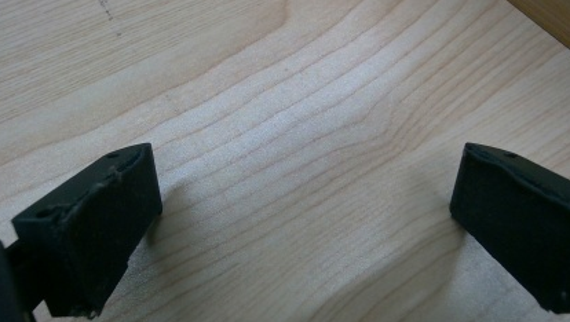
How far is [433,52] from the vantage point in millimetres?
119

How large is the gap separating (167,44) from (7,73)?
0.06 m

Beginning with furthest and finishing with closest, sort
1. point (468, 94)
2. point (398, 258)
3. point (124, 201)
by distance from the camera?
point (468, 94) → point (398, 258) → point (124, 201)

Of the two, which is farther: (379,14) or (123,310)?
(379,14)

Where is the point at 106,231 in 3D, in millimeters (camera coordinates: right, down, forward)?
(-38, 15, 63)

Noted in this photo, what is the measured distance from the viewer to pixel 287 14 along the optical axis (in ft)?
0.42

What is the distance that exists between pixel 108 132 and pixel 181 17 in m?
0.06

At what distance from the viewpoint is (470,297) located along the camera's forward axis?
0.09 metres

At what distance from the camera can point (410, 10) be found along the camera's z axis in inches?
5.03

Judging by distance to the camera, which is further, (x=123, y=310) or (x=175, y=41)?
(x=175, y=41)

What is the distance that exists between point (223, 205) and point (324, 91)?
0.06 meters

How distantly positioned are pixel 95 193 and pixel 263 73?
0.07 metres

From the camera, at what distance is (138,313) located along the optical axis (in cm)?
8.3

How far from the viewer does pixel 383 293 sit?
8.5 cm

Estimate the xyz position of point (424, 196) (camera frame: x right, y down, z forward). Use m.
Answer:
(0.045, 0.011, 0.097)

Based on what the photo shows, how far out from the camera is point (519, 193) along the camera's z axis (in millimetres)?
63

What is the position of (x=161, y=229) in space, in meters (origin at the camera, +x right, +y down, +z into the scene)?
(-0.038, 0.021, 0.092)

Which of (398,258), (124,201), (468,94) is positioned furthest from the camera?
(468,94)

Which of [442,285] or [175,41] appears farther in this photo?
[175,41]

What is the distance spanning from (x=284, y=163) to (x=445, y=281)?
60mm

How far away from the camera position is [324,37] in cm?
12.2

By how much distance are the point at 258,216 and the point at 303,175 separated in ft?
0.07

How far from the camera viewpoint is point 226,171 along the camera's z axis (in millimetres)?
100
